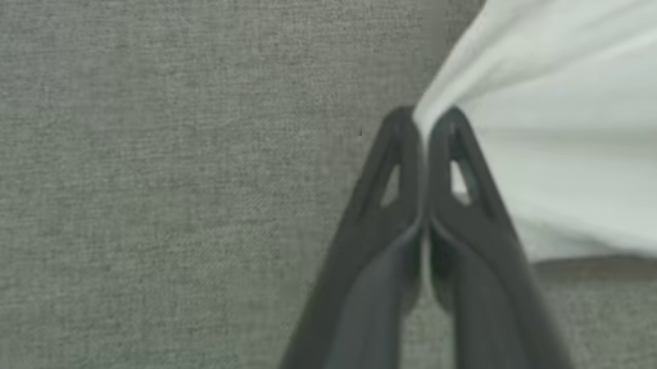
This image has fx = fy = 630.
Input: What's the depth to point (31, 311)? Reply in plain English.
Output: Point (31, 311) lies at roughly 0.165 m from the camera.
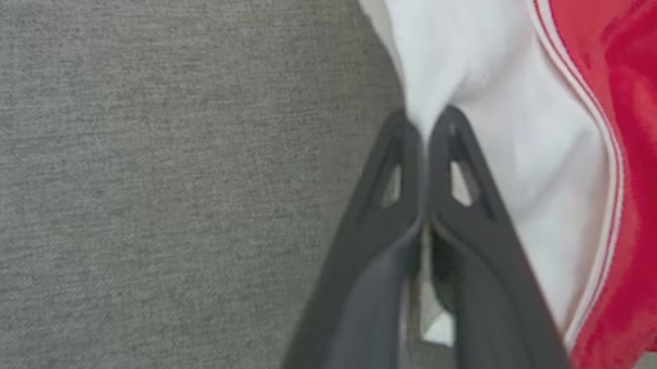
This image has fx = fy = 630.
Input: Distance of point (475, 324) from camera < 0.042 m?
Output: no
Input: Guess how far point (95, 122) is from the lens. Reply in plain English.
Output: The depth at point (95, 122) is 0.177 m.
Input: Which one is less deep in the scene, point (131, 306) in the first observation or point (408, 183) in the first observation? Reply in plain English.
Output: When point (131, 306) in the first observation and point (408, 183) in the first observation are compared by distance to the camera, the closer is point (408, 183) in the first observation.
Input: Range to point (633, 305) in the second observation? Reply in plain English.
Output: The photo places point (633, 305) in the second observation at a depth of 0.181 m.
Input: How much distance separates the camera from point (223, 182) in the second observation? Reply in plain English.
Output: From the lens, point (223, 182) in the second observation is about 0.180 m away.
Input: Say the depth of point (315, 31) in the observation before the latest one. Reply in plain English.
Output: Relative to the camera, point (315, 31) in the observation before the latest one sits at a depth of 0.181 m.
